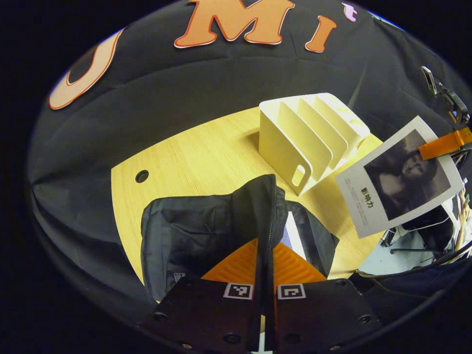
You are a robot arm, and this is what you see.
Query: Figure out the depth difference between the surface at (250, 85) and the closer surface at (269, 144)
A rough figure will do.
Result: My estimate is 0.11 metres.
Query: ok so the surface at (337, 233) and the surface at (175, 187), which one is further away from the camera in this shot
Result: The surface at (175, 187), by depth.
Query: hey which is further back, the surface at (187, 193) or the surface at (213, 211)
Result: The surface at (187, 193) is further.
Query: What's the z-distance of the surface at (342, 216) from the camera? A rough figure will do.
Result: Estimated at 0.37 metres.
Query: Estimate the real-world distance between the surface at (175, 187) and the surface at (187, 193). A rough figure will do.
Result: Somewhere around 0.05 metres.
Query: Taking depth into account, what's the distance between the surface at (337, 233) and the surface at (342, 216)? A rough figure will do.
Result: Best guess: 0.06 metres.
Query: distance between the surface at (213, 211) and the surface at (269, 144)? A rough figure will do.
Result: 0.26 metres
